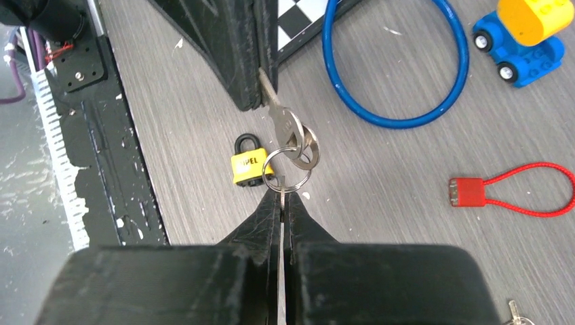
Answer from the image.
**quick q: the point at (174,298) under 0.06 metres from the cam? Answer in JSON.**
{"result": true}

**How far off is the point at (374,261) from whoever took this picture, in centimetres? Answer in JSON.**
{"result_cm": 3.3}

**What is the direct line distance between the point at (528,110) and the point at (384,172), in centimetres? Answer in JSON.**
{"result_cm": 18.7}

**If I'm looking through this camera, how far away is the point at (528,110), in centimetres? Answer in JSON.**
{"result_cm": 35.0}

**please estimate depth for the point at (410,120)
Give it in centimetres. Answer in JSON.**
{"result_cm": 35.6}

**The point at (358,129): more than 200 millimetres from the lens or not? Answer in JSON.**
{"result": true}

